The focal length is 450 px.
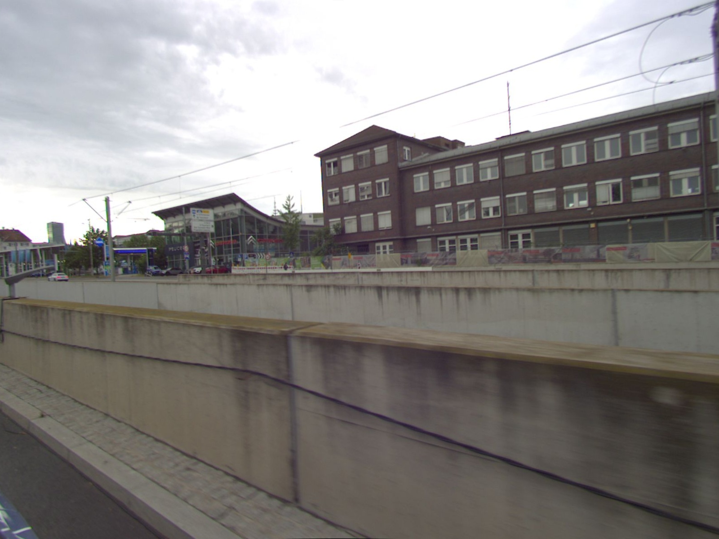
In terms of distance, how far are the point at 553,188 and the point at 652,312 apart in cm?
3672

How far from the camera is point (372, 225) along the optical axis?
181ft

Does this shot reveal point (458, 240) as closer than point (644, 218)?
No

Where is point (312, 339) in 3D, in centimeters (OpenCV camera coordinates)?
(-165, 238, 1566)

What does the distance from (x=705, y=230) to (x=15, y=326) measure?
4386cm

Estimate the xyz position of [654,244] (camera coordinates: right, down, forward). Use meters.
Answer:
(22.60, -1.86, 35.34)

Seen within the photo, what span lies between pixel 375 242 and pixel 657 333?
4593 centimetres

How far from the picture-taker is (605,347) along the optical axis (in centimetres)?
998

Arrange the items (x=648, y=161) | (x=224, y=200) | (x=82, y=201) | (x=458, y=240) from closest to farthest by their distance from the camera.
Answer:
1. (x=82, y=201)
2. (x=648, y=161)
3. (x=458, y=240)
4. (x=224, y=200)

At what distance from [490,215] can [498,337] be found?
149 feet

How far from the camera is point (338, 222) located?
5848 centimetres

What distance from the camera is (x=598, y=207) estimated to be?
40.7m

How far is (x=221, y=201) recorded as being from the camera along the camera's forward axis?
234 feet

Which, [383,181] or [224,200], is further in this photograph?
[224,200]

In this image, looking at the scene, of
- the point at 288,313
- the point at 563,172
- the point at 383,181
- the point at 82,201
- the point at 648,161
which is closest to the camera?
the point at 288,313

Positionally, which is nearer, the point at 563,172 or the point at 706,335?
the point at 706,335

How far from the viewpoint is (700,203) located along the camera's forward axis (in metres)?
36.4

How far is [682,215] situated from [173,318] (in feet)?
128

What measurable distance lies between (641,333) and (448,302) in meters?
4.42

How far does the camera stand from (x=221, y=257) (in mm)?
73771

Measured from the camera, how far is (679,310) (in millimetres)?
9162

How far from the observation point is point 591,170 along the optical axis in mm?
40960

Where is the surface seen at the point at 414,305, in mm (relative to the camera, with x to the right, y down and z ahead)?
(1568, 1015, 12997)
